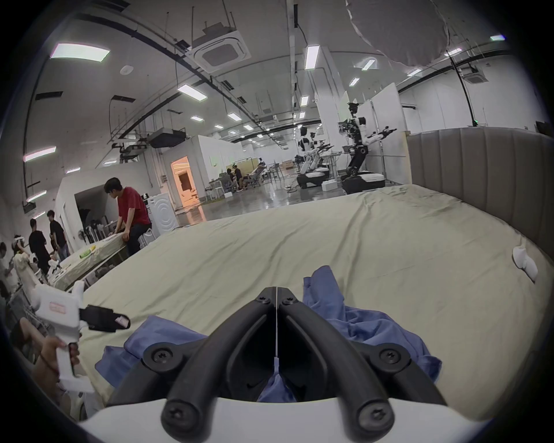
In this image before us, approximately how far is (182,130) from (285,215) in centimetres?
831.3

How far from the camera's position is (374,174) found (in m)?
2.208

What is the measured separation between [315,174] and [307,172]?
266 mm

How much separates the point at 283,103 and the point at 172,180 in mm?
6993

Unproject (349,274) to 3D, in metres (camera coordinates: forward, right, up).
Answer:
(0.333, 0.162, -0.117)

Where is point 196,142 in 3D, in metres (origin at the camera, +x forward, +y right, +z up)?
(6.295, -3.662, 3.607)

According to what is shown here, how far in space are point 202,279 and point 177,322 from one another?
165mm

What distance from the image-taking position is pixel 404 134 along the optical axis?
0.801 meters

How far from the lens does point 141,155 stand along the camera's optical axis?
228.83 inches

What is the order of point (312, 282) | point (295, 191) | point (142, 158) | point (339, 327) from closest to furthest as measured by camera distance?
point (339, 327) → point (312, 282) → point (295, 191) → point (142, 158)

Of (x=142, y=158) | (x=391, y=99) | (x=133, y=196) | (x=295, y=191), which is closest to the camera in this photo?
(x=133, y=196)

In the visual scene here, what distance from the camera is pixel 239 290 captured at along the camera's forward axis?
1.198 feet

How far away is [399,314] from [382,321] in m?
0.044

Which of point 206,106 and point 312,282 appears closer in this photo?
point 312,282

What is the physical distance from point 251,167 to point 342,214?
7.197 m

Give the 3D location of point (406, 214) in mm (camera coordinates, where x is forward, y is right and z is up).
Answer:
(516, 513, 30)

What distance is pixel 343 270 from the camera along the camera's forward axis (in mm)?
351

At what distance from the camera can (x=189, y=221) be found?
3871 millimetres

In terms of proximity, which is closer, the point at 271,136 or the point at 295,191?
the point at 295,191

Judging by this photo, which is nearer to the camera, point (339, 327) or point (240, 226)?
point (339, 327)

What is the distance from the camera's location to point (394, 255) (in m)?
0.340

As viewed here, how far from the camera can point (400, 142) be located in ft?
6.558

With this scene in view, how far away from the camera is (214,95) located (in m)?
5.534
